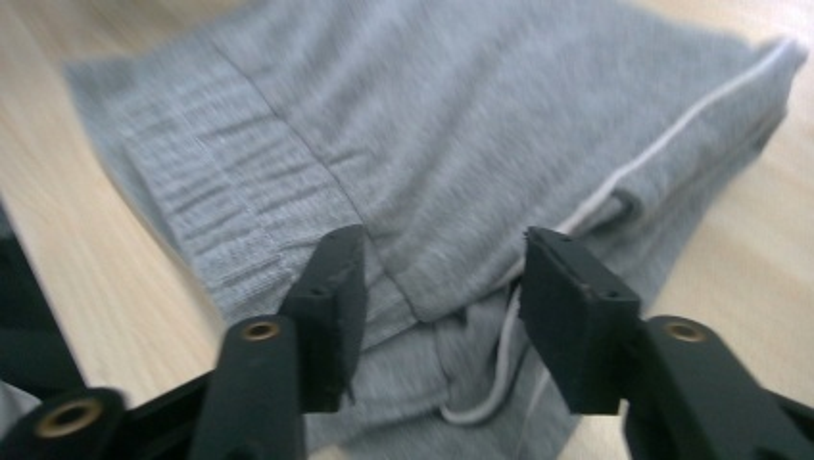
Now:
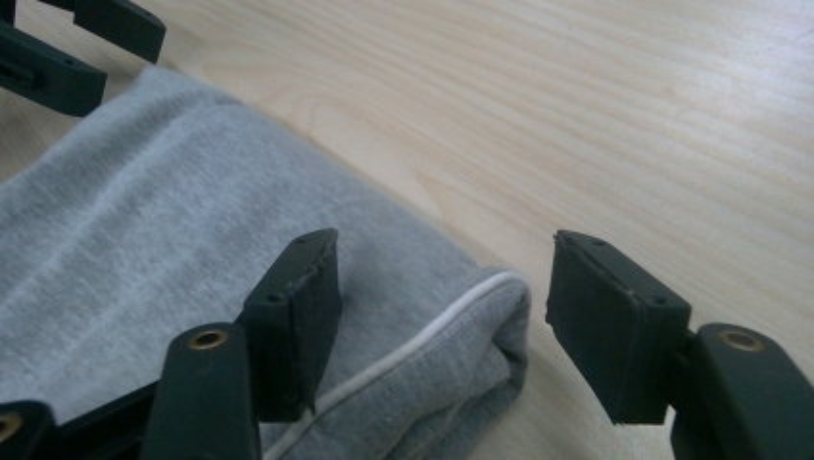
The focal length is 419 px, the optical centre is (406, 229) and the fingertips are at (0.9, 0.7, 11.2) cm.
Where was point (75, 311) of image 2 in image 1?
[452, 31]
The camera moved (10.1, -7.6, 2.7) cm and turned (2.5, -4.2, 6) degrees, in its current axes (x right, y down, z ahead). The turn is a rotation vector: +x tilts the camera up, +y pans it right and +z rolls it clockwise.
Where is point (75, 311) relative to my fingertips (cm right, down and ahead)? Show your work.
Match in image 1: (452, 31)
Lens distortion: small
Corrected for the turn = (452, 31) rotated by (-2.5, 4.2, -6) degrees = (462, 46)
Disparity in x = 462 − 75 = 387 px
Pixels from centre = 462 − 406 = 56 px
Depth = (focal length × move right − pixels from centre × move ahead) ÷ disparity = (419 × 10.1 − 56 × 2.7) ÷ 387 = (4231.9 − 151.2) ÷ 387 = 4080.7 ÷ 387 = 10.5 cm
Right of the camera = (x − centre x) × depth ÷ focal length = (75 − 406) × 10.5 ÷ 419 = -8.3 cm
Down from the camera = (y − centre y) × depth ÷ focal length = (311 − 229) × 10.5 ÷ 419 = 2.1 cm
Offset = (right, down, depth) − fingertips = (-8.3, 2.1, 10.5) − (0.9, 0.7, 11.2) = (-9.2, 1.4, -0.7) cm
Is that point where the fingertips would close? no
